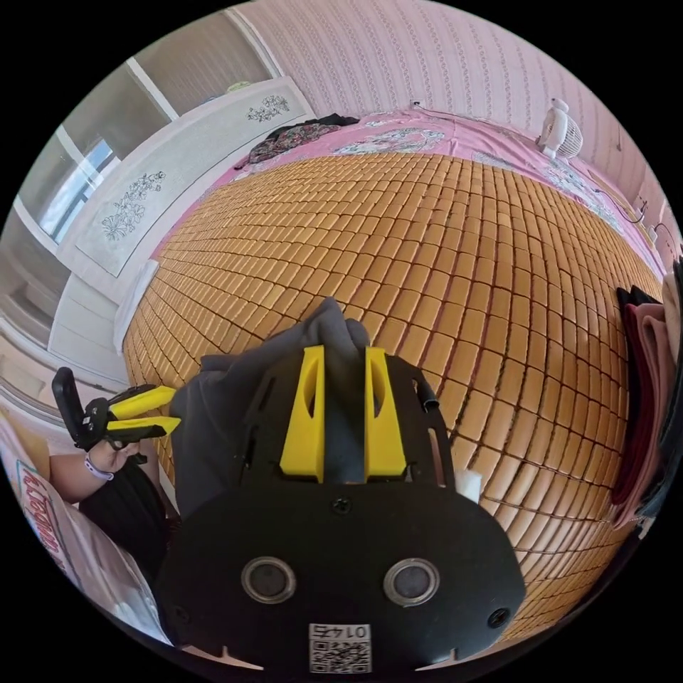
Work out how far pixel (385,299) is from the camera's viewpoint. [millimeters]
193 mm.

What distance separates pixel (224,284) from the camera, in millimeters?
286 mm.

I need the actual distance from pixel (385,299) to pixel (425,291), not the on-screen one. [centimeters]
4.1 cm.

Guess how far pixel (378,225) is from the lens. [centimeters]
23.7 cm.

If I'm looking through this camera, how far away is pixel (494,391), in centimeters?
12.9 cm.

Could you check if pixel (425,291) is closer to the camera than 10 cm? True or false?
False.

